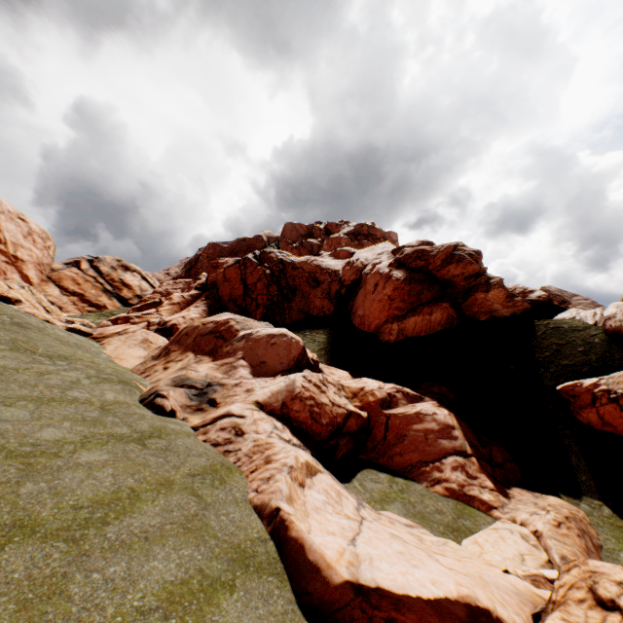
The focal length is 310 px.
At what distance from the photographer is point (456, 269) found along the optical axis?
96.6ft

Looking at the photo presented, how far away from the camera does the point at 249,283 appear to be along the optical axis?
139ft

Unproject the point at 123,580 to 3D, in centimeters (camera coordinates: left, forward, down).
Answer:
(360, 595, 514)

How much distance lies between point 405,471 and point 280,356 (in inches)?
367

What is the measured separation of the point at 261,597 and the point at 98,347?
2538 centimetres

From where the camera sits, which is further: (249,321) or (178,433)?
(249,321)

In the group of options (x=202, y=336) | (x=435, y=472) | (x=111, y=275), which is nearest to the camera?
(x=435, y=472)

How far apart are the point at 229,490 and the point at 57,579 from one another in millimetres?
4538

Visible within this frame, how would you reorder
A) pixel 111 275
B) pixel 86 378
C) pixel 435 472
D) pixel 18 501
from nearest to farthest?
pixel 18 501 < pixel 86 378 < pixel 435 472 < pixel 111 275

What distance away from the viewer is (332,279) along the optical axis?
41.2 metres

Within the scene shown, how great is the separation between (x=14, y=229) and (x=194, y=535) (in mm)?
56750

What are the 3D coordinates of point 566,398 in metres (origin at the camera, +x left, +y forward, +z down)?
(-16.15, 19.77, 5.53)

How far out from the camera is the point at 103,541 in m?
6.61

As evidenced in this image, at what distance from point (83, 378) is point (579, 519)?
924 inches

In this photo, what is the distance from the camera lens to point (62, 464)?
845cm

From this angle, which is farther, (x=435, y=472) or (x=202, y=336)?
(x=202, y=336)

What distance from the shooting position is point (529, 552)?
11469 millimetres

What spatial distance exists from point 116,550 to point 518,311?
99.1ft

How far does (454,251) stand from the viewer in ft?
101

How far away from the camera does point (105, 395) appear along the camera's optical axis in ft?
45.2

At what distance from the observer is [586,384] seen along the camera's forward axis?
19141 mm

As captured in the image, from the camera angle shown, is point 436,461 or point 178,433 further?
point 436,461

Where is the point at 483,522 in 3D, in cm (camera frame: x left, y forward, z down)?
(-757, 1373, 929)
